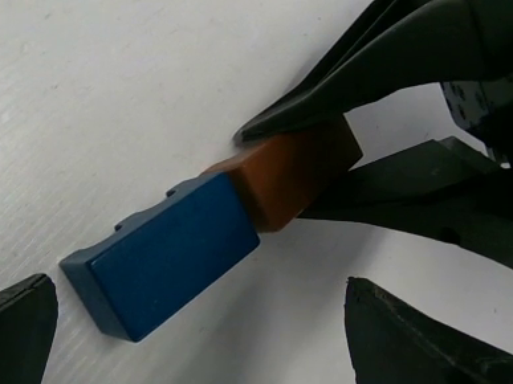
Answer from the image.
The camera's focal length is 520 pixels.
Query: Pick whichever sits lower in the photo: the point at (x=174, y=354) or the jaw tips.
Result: the point at (x=174, y=354)
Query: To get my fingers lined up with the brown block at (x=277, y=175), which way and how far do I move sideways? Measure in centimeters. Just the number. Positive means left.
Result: -2.7
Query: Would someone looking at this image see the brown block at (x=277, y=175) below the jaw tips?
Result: no
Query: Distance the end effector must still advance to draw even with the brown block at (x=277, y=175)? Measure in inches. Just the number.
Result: 2.2
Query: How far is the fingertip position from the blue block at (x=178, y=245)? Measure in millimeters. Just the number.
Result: 24
